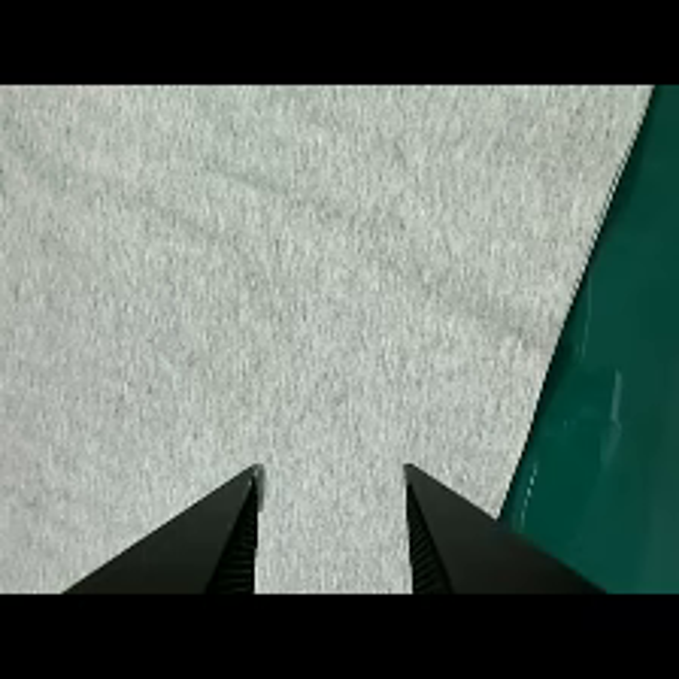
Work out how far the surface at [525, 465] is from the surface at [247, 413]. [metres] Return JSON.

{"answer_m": 0.130}

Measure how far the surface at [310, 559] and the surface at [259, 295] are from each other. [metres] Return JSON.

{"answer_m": 0.129}

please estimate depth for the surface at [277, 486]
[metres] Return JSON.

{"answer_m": 0.337}

